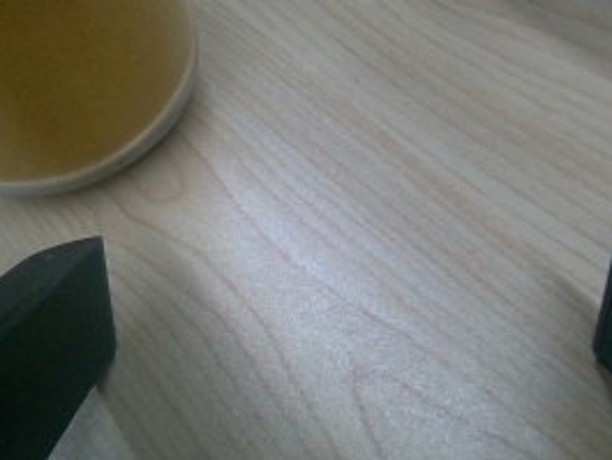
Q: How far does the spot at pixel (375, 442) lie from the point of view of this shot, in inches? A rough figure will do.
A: 3 inches.
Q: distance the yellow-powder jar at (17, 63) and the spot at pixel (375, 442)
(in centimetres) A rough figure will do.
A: 8 centimetres.
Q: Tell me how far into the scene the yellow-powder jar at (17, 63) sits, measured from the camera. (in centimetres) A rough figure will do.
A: 7 centimetres.
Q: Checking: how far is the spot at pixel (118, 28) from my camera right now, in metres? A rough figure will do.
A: 0.08 metres.
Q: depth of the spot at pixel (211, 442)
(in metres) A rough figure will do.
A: 0.08 metres.
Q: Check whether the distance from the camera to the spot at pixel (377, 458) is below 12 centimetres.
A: Yes.
